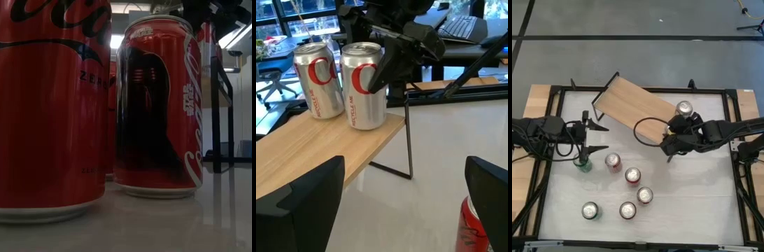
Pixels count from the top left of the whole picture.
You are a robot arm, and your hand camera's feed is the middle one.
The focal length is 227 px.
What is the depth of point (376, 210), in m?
0.42
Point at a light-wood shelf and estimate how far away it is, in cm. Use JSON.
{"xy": [277, 161], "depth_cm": 32.7}
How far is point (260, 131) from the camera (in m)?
2.36
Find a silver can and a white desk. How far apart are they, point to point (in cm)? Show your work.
Silver can: at (363, 85), depth ≈ 30.9 cm
White desk: at (467, 133), depth ≈ 56.8 cm
Offset across the image ≈ 25.4 cm
Depth offset = 56.8 − 30.9 = 25.9 cm
Total distance = √(offset across the image² + depth offset²) = √(25.4² + 25.9²) = 36.3 cm
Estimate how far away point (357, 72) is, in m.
0.30
